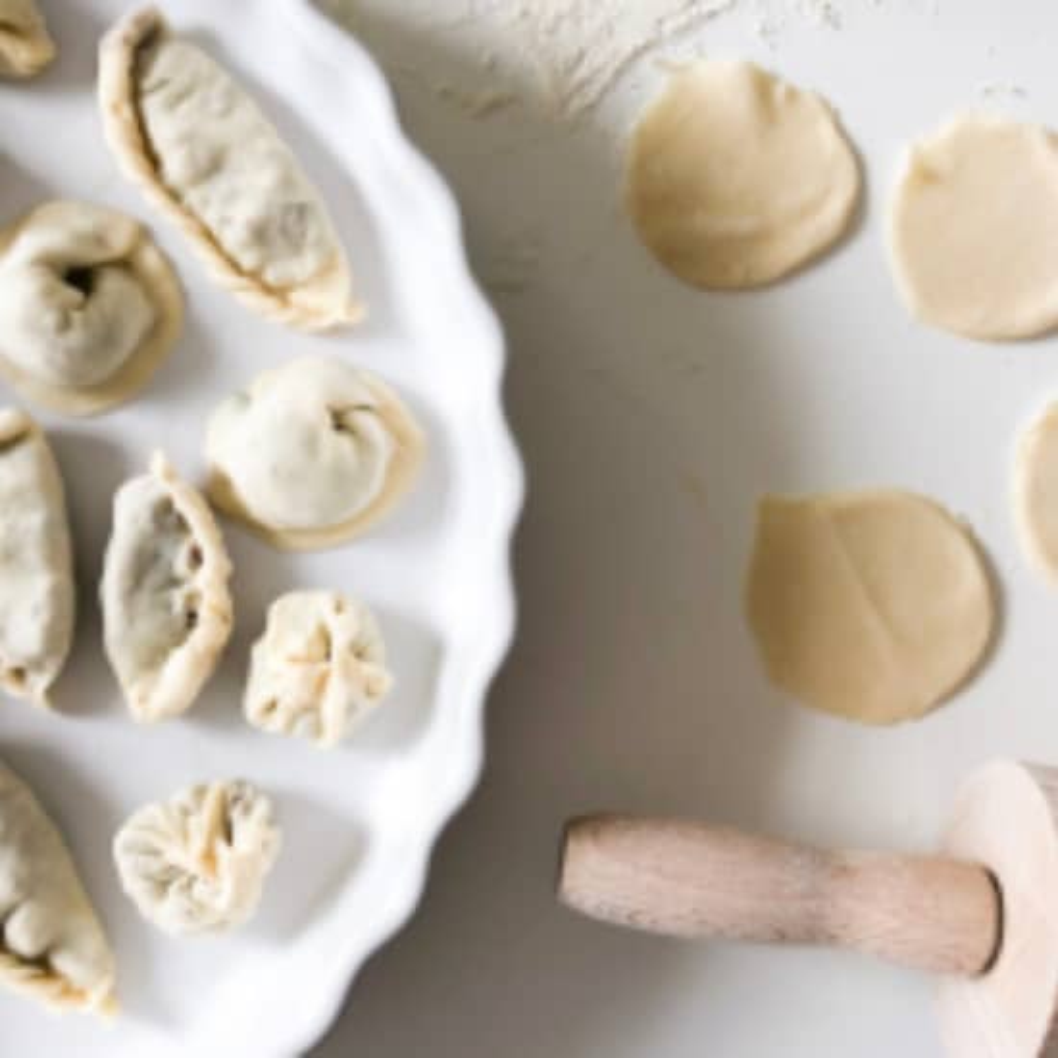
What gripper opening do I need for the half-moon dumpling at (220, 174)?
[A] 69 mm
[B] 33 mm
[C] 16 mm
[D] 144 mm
[B]
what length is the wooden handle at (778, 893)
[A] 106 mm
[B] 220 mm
[A]
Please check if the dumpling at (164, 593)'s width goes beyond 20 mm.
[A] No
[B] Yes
[B]
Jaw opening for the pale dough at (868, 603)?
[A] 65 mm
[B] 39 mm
[A]
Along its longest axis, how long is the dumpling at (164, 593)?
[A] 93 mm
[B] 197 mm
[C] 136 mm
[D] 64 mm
[D]
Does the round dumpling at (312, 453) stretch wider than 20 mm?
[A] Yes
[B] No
[A]
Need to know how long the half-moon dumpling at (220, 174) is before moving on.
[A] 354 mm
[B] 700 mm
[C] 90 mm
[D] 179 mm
[C]
